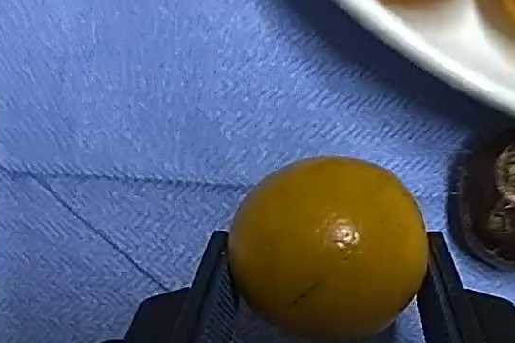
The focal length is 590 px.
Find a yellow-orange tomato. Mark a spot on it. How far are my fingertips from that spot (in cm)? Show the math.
Where the fingertips would meet: pixel (328, 252), depth ≈ 13.1 cm
Yellow-orange tomato: pixel (330, 249), depth ≈ 9.5 cm
Ahead = object depth - fingertip depth = 9.5 - 13.1 = -3.6 cm
Right of the fingertips ≈ 0.0 cm
Down from the fingertips ≈ -1.0 cm
Distance = √(ahead² + right² + down²) = √((-3.6)² + 0.0² + (-1.0)²) = 3.7 cm
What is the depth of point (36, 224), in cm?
14.1
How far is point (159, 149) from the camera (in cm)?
15.1
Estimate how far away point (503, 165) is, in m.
0.141
